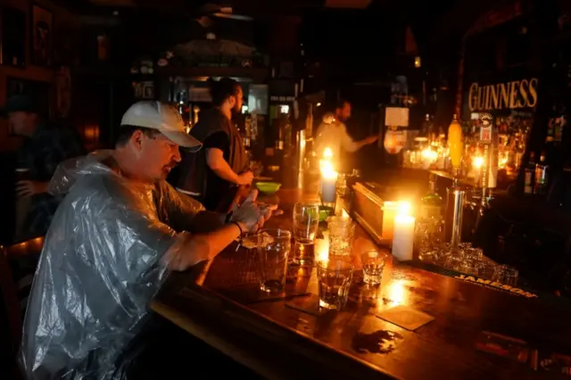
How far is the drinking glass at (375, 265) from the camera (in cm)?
161.3
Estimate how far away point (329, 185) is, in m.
2.95
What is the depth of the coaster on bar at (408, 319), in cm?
137.4
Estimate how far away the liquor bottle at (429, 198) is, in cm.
223.0
